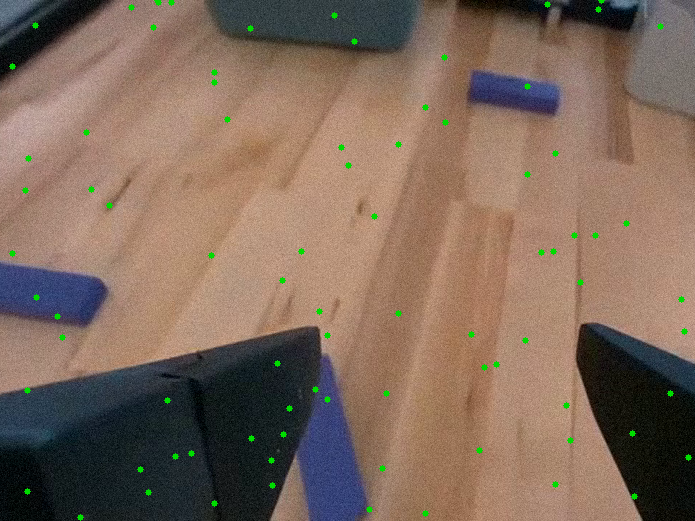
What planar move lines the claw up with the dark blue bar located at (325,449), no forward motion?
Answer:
Correction is 46 mm left and 93 mm down.
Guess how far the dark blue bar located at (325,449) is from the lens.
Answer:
That's 209 mm.
